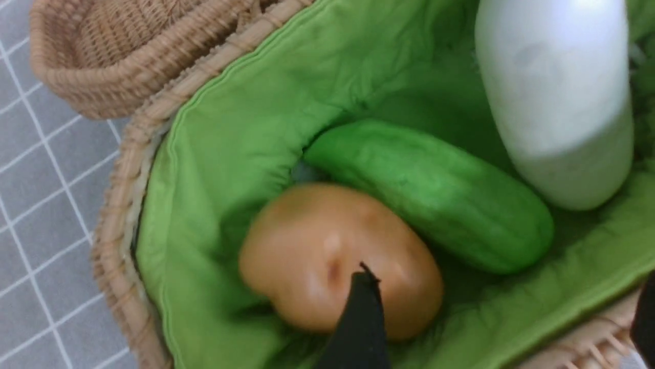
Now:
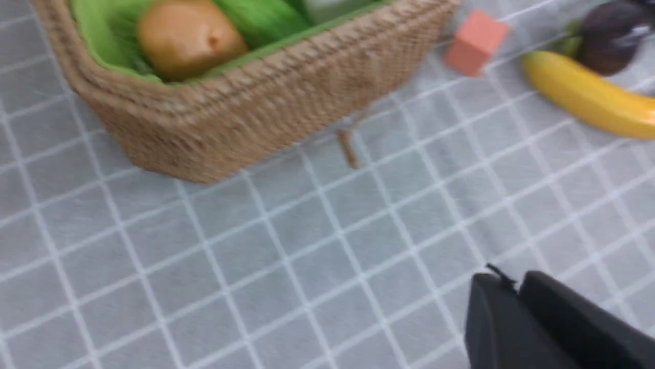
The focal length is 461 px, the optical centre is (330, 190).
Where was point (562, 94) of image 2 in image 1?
out of view
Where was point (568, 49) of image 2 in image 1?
out of view
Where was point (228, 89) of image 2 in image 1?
out of view
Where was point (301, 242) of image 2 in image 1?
out of view
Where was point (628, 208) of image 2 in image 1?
out of view
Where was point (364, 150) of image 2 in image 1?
hidden
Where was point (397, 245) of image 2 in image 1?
out of view
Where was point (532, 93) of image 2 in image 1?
out of view
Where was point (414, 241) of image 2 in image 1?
out of view
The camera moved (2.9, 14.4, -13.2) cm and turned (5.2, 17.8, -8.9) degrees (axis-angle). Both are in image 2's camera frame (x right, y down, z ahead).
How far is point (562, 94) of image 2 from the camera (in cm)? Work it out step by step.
Match in image 1: out of view, so can't triangulate
Depth by eye ≈ 41.4 cm
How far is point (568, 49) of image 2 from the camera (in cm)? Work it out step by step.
Match in image 1: out of view, so can't triangulate
Depth by eye ≈ 42.9 cm
